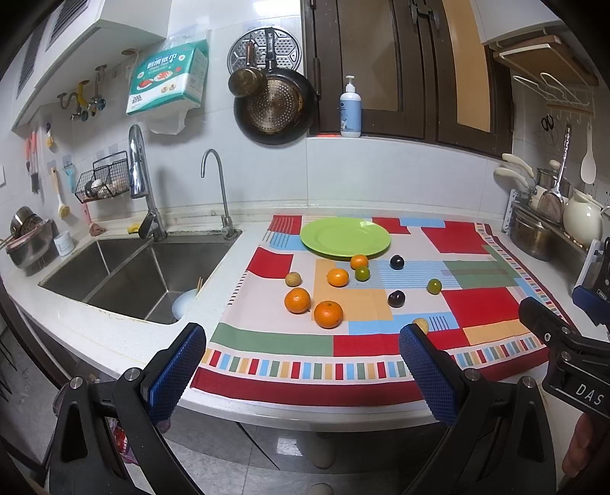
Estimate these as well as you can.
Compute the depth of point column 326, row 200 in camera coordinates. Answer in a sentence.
The z-distance from the camera to point column 326, row 200 is 66.3 centimetres.
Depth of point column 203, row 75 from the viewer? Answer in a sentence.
The camera sees point column 203, row 75 at a depth of 46.6 centimetres.
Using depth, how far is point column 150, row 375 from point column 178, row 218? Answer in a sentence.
Taking depth into account, point column 150, row 375 and point column 178, row 218 are 77.5 centimetres apart.
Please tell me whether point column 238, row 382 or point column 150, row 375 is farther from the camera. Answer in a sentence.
Of the two, point column 238, row 382 and point column 150, row 375, the farther is point column 238, row 382.
